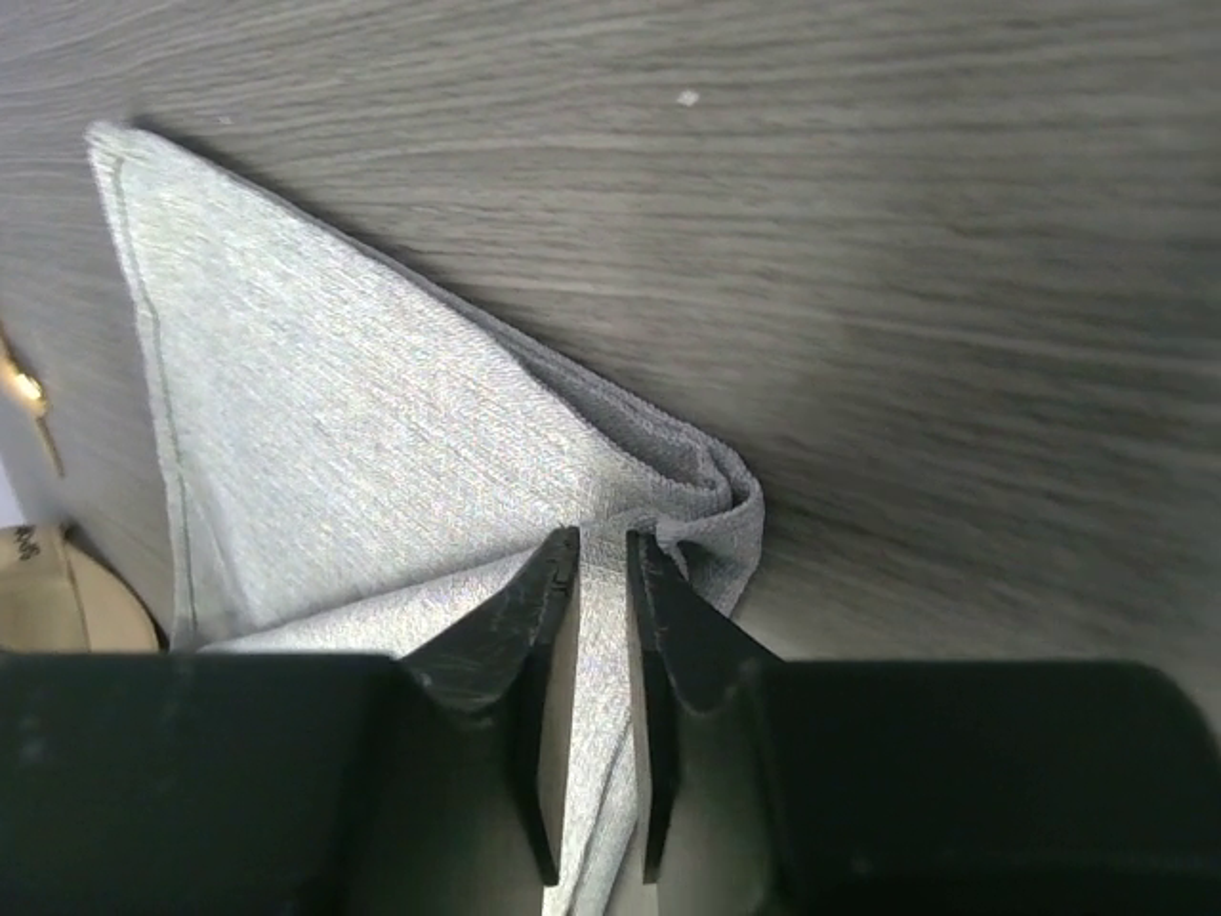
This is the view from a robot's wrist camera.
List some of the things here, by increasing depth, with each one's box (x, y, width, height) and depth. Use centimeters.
gray cloth: [90, 124, 673, 790], 21.6 cm
gold metal object: [0, 328, 65, 149], 45.0 cm
beige object: [0, 527, 158, 126], 47.4 cm

